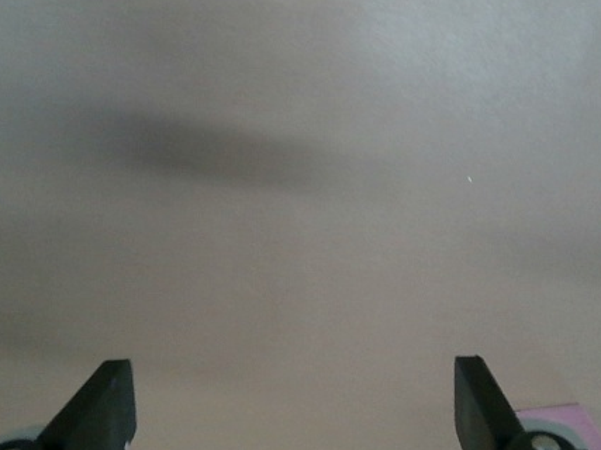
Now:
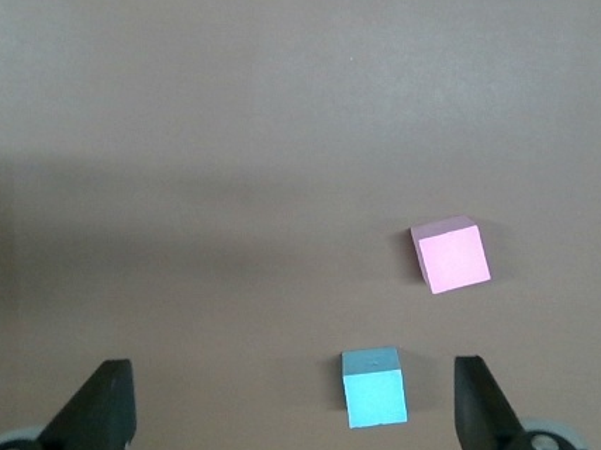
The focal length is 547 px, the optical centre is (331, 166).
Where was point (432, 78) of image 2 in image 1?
[581, 221]
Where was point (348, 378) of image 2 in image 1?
out of view
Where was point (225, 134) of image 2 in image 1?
[256, 264]
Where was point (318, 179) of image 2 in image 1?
[385, 340]
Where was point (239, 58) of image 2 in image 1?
[293, 156]
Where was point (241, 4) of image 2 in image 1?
[306, 73]
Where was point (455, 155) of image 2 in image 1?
[586, 329]
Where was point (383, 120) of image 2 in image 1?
[495, 272]
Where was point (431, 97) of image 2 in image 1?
[572, 248]
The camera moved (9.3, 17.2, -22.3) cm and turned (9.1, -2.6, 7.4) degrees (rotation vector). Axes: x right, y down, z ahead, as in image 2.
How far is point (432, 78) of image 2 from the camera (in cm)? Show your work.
Match in image 1: (581, 221)
Lens distortion: small
Without the rotation = (581, 221) rotated by (-9.1, 2.6, -7.4) degrees = (629, 277)
Shift in y = 277 − 78 = 199 px
Pixels from centre = 277 − 166 = 111 px
Depth = (focal length × move down − pixels from centre × move ahead) / shift = (547 × 17.2 − 111 × (-22.3)) / 199 = (9408.4 − (-2475.3)) / 199 = 11883.7 / 199 = 59.7 cm
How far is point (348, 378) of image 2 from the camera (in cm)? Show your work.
Match in image 1: out of view, so can't triangulate
Depth by eye ≈ 57.1 cm
